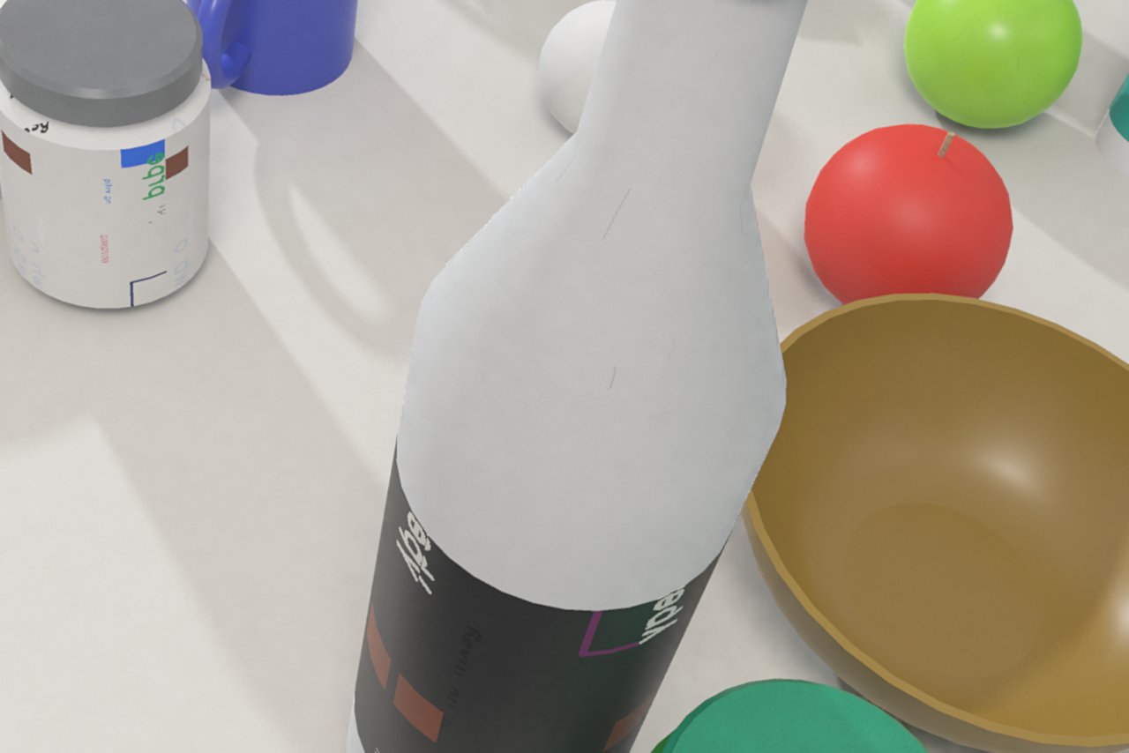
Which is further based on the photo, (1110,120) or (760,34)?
(1110,120)

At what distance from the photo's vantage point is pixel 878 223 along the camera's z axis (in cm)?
55.5

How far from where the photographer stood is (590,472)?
11.17 inches

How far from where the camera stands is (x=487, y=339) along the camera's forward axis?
284 mm

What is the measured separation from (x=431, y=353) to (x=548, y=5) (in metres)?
0.433

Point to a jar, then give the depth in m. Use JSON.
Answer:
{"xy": [104, 147], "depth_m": 0.476}

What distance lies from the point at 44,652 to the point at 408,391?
198mm

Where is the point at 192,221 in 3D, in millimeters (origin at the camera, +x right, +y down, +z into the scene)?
(-126, -52, 525)

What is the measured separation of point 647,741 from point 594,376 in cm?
22.1

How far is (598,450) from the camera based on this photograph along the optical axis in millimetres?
282

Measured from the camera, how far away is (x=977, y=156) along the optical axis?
57.0 cm

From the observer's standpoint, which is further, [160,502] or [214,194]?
[214,194]

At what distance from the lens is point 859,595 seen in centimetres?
51.2

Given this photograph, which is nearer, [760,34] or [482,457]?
[760,34]

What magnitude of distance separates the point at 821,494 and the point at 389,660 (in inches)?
8.36

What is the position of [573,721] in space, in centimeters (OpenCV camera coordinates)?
(0.2, 7.8, 35.2)

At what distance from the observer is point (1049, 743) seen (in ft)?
1.394

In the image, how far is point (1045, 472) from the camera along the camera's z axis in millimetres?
546
